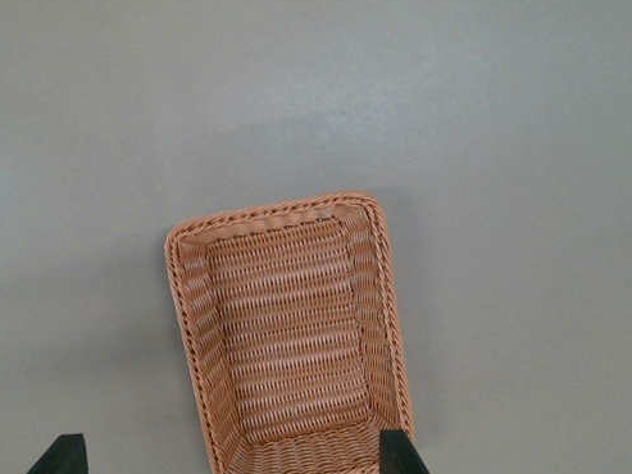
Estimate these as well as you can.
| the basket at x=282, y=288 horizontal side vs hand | right |
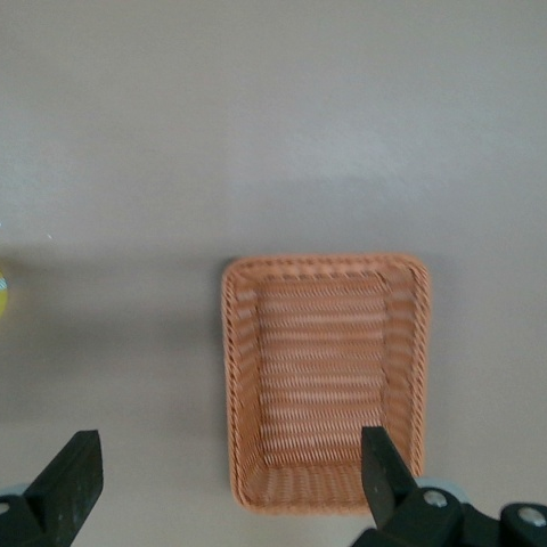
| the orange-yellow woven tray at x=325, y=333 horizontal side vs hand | right |
